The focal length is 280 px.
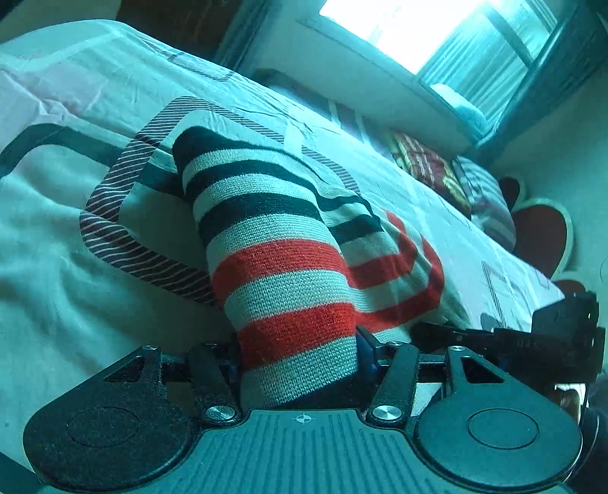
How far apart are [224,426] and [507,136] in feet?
8.36

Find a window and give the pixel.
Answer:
[455, 34]

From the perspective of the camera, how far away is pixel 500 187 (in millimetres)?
1971

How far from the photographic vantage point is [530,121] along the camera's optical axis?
4.987 feet

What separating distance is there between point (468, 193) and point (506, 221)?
0.33 meters

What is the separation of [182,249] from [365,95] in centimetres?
187.3

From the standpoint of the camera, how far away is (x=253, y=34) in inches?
45.14

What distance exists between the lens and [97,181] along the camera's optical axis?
0.17m

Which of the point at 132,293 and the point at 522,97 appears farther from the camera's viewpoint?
the point at 522,97

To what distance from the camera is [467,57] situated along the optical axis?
5.743ft

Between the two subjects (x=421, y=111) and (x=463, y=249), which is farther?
(x=421, y=111)

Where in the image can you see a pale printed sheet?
[57,235]

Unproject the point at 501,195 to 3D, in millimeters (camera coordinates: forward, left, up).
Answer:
(1698, -1447, 526)

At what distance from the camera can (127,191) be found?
185 mm

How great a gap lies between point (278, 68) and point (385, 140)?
0.83 m

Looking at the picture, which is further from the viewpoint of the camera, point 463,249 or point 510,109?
point 510,109

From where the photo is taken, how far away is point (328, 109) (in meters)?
1.49

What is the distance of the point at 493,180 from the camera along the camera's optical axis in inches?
68.40

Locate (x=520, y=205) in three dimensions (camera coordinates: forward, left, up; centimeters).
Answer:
(176.8, -172.0, 49.0)
